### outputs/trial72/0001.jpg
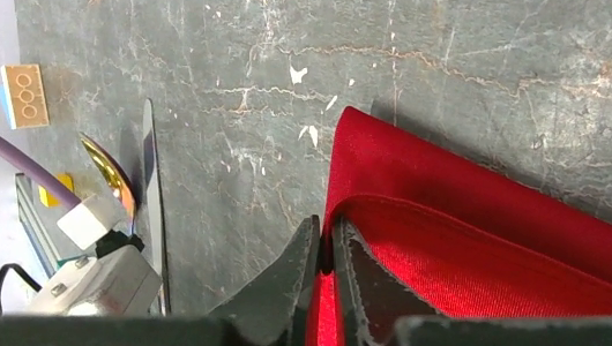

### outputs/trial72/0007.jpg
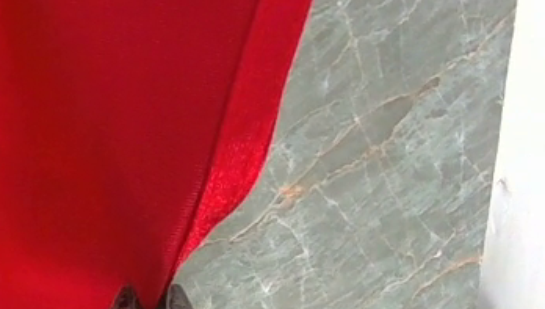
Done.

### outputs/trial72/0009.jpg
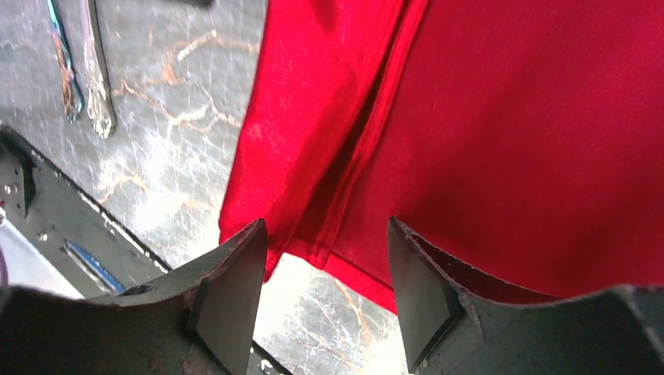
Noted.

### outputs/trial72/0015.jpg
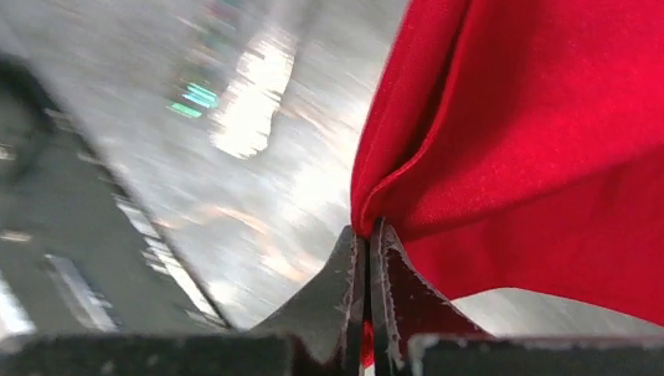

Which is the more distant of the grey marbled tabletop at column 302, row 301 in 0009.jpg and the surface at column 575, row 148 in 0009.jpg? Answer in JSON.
{"estimate": "grey marbled tabletop at column 302, row 301 in 0009.jpg"}
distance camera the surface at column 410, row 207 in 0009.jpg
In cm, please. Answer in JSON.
{"estimate_cm": 15}
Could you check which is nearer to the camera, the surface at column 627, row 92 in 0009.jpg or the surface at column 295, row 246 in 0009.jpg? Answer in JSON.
{"estimate": "surface at column 627, row 92 in 0009.jpg"}
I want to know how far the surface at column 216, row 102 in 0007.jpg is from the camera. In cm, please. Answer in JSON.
{"estimate_cm": 21}
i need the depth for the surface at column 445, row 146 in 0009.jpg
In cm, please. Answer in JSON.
{"estimate_cm": 13}
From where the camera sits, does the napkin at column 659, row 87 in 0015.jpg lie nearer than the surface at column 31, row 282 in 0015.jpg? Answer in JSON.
{"estimate": true}
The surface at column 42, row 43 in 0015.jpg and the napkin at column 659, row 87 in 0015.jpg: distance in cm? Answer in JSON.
{"estimate_cm": 34}
